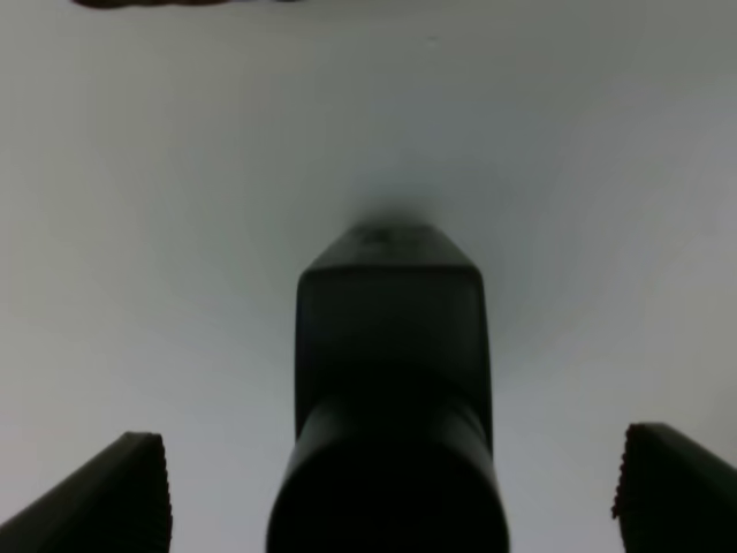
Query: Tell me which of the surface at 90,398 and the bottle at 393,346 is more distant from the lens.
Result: surface at 90,398
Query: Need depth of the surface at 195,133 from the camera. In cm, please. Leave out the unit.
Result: 22.9
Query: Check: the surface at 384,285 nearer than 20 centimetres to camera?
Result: yes
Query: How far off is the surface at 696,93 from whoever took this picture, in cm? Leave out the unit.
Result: 22.4
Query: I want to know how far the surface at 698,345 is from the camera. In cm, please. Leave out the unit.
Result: 23.4
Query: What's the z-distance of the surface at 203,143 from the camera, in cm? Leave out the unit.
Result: 22.9
